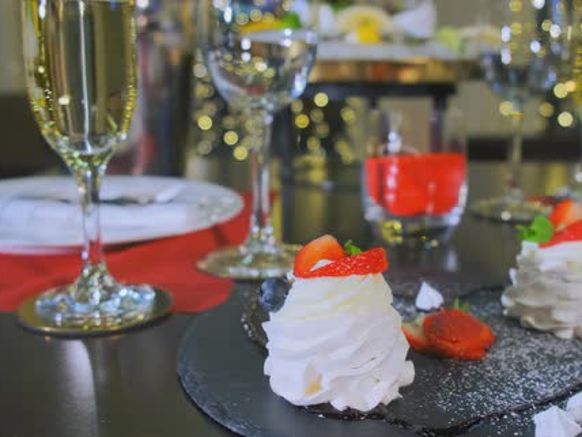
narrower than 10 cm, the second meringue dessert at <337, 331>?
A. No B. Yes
B
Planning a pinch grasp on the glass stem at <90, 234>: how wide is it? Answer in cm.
0.9 cm
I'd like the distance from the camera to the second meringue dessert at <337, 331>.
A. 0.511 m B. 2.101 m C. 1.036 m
A
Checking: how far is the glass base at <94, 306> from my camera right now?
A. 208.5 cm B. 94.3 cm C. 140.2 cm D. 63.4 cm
D
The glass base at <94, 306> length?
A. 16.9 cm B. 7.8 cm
B
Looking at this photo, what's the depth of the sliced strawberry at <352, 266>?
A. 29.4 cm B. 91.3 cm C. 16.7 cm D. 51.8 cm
D
